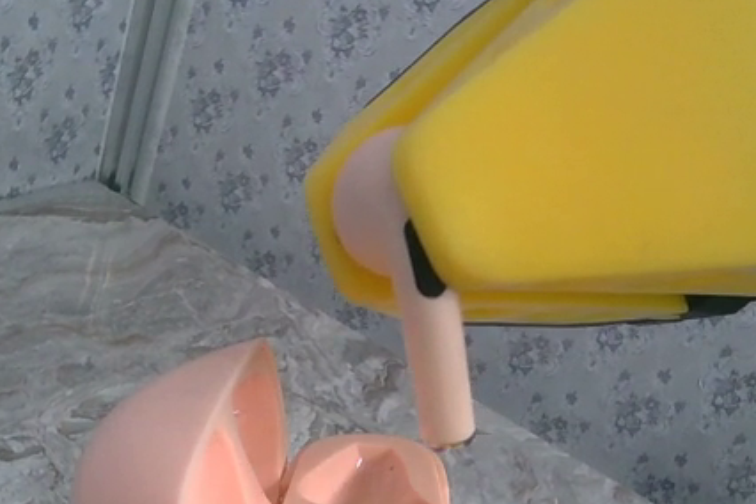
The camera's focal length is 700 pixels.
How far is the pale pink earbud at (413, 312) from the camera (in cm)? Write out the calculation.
Actual span ≈ 3.2 cm
Opposite edges: (359, 150), (458, 444)
Span in the image = √((458 − 359)² + (444 − 150)²) = 310 px
Distance from the camera = focal length × actual span ÷ span in the image = 700 × 3.2 ÷ 310 = 7.2 cm
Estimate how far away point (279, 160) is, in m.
0.713
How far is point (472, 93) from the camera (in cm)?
6.0
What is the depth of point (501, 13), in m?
0.094
